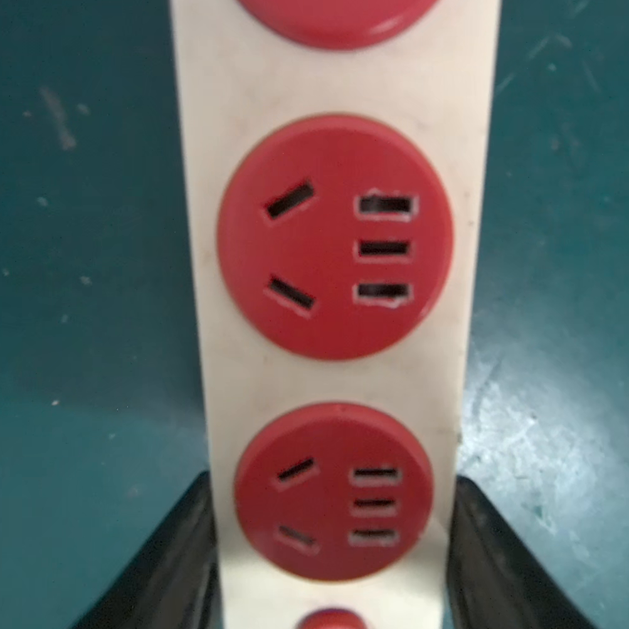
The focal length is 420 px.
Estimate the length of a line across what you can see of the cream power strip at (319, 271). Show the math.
Real size: about 4.3 cm
Edges: (193, 271), (475, 271)
Size in the image = 475 - 193 = 282 px
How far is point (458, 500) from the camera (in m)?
0.08
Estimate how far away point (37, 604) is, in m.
0.12
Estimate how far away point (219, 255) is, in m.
0.06
